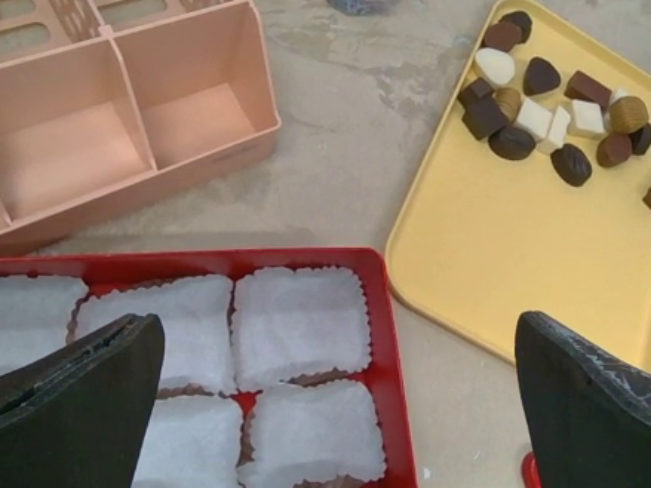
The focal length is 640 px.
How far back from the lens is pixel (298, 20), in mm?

It's about 477 millimeters away.

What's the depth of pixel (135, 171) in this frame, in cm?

Roughly 38.0 centimeters.

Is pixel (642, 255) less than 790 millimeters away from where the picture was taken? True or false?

true

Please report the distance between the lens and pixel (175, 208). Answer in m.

0.405 meters, roughly.

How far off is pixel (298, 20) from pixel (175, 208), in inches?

I get 7.1 inches.

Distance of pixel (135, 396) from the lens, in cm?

It's 13.4 centimeters away.

